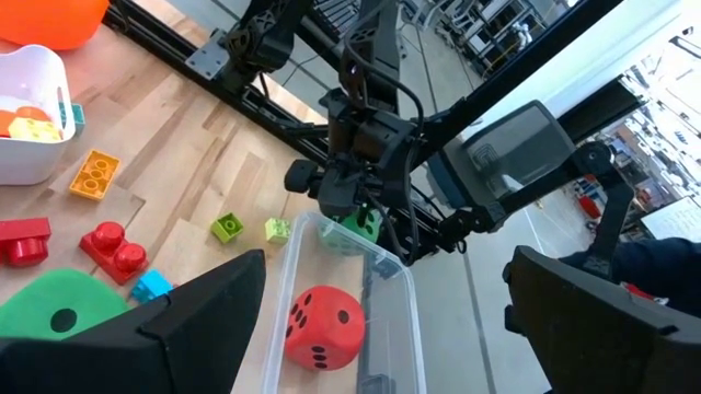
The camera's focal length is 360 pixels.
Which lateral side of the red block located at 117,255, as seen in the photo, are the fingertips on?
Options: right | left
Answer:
right
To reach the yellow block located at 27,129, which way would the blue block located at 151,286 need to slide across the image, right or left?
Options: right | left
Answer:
left
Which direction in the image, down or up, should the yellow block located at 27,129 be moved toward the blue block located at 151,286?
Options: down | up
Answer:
down
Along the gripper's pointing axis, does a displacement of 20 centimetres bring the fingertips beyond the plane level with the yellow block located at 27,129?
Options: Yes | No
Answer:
No
